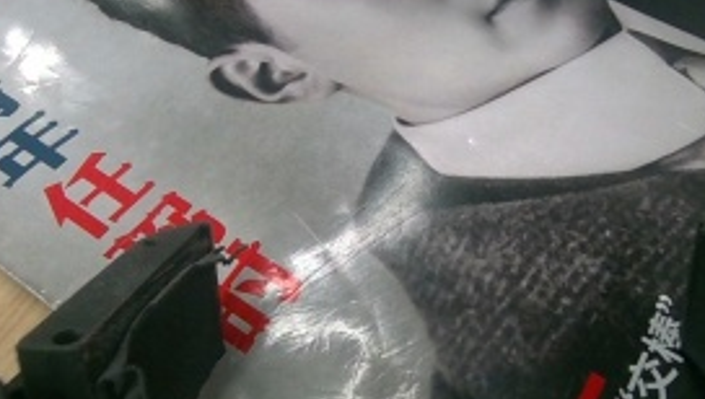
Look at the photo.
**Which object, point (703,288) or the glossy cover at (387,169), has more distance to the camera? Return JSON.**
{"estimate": "glossy cover at (387,169)"}

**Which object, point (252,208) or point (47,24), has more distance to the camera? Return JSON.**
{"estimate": "point (47,24)"}

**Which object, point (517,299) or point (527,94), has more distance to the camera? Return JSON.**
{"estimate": "point (527,94)"}

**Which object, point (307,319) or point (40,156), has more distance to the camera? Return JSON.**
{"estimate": "point (40,156)"}

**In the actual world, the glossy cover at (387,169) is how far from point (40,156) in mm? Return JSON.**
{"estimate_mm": 73}

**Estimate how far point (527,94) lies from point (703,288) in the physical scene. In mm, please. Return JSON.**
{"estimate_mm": 59}

